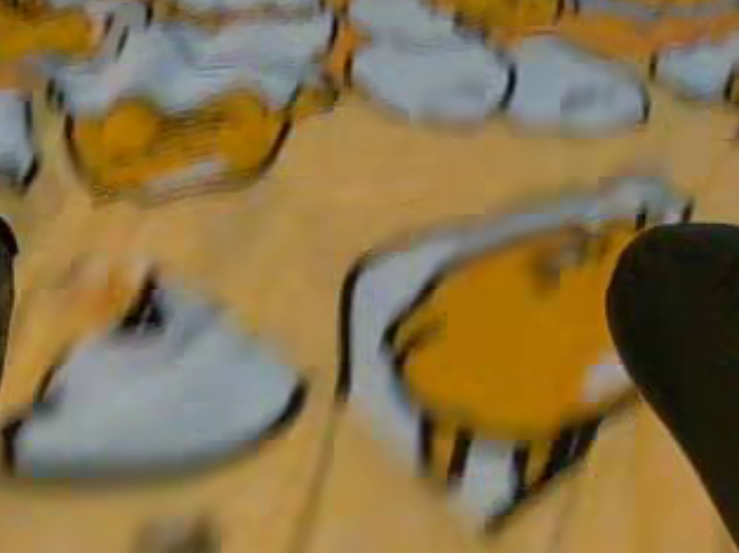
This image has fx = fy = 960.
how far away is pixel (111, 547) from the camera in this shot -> 26 cm
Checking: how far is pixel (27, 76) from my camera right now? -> 55 cm
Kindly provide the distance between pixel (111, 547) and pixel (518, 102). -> 41 cm
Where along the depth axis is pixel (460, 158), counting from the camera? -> 52 cm
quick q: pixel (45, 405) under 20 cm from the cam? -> no
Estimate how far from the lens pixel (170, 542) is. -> 27 cm
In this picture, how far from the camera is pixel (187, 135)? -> 52 cm
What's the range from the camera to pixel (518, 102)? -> 59 cm
